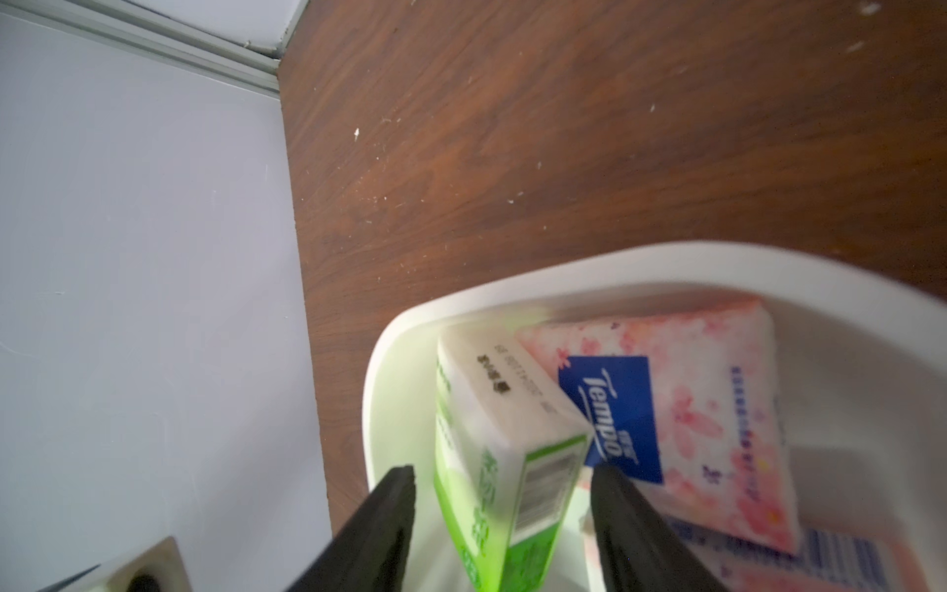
Query: Should the arm shift up or down, in the image from its camera, to be aimed at the pink packet at (672, 385)?
Result: Up.
Query: Is the pink packet at (672, 385) further left than the gripper is? (yes/no)
Result: No.
